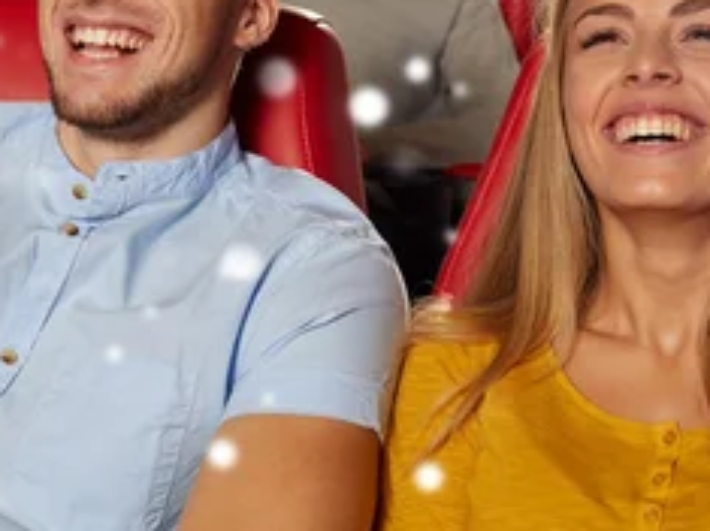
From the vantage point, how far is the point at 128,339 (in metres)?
1.47

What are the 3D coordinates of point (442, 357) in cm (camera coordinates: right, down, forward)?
(6, 7, 149)

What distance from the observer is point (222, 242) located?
151cm

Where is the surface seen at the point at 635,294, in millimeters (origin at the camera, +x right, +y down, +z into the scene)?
(207, 21, 1532)

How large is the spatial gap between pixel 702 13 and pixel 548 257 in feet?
0.69

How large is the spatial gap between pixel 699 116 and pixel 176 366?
1.35ft

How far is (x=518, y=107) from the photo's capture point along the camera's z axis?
1622 millimetres

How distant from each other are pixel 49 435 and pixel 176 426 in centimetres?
9

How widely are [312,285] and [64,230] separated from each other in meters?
0.21

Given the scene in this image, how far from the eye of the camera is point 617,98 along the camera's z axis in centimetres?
148

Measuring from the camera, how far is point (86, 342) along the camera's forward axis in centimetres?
148

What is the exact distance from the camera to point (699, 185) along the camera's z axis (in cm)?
147

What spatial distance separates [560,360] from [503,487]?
0.13m

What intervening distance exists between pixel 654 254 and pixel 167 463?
0.39m

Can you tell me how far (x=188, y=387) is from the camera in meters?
1.44

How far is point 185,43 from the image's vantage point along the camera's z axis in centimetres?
157

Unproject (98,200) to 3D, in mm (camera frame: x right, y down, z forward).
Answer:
(-192, -48, 1535)

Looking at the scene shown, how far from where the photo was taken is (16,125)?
5.40 feet
